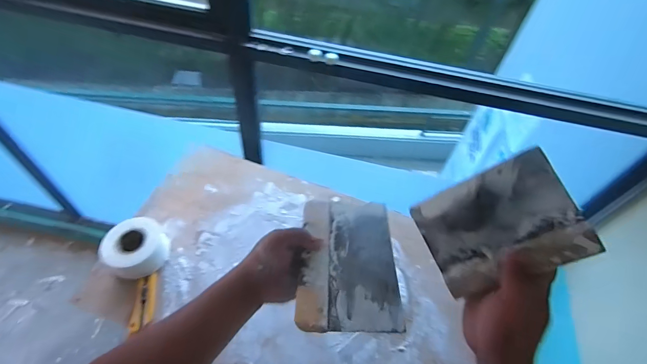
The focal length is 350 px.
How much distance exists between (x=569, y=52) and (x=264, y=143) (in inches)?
62.42

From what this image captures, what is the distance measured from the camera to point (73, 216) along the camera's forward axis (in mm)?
2381

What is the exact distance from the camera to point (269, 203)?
0.791 meters

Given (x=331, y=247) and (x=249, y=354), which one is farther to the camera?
(x=249, y=354)

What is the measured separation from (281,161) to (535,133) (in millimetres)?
1448

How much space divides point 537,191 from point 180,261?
634 millimetres

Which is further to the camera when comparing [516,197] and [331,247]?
[331,247]

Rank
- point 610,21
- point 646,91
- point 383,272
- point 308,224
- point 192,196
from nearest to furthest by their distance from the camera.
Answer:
point 383,272
point 308,224
point 192,196
point 646,91
point 610,21

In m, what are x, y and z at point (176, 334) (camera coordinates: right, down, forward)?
(-0.174, 0.181, 0.411)

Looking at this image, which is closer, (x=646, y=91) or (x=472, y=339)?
(x=472, y=339)

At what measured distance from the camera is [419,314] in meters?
0.688

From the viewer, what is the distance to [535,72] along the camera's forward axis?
78.80 inches

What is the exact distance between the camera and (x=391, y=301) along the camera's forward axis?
40.0cm

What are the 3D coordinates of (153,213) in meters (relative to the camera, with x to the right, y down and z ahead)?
(-0.372, 0.069, 0.757)

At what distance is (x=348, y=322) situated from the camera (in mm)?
383

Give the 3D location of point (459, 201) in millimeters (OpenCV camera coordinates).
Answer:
(149, 22, 379)

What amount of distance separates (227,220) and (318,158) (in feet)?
2.653

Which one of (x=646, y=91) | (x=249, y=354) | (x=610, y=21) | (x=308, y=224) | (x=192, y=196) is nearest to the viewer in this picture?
(x=308, y=224)

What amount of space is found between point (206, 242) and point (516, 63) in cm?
235.3

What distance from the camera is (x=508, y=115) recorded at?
2.285m

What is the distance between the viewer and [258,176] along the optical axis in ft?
2.742

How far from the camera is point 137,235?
66.7 cm

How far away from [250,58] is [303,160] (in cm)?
50.2
